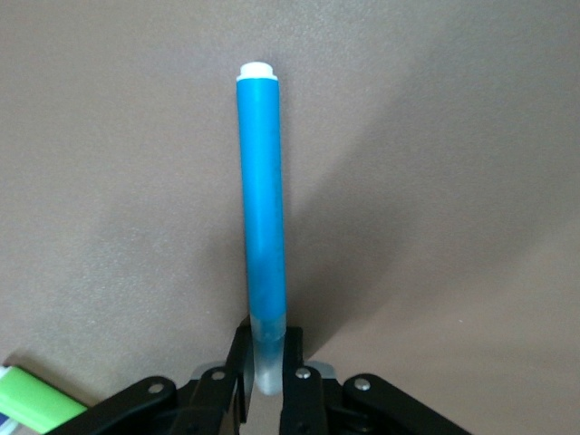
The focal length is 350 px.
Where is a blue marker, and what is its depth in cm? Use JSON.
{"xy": [262, 207], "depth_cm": 13.2}
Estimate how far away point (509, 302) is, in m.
0.159
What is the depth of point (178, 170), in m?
0.143
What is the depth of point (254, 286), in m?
0.141
